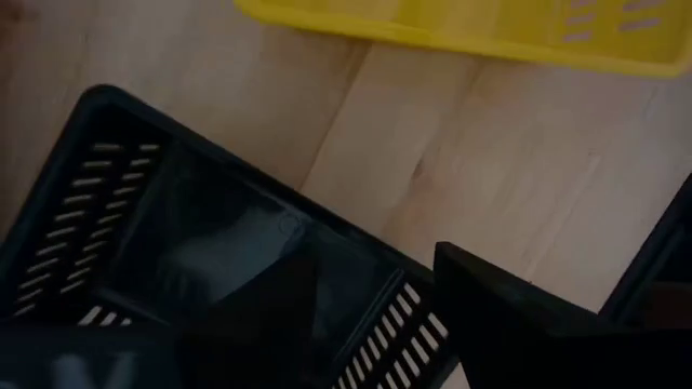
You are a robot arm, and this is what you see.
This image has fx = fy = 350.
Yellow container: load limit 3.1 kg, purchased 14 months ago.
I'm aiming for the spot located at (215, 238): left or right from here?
Left.
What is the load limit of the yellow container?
3.1 kg
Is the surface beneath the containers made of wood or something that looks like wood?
Yes, it looks like wood.
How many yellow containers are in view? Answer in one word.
One
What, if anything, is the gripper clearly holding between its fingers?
Nothing that can be seen.
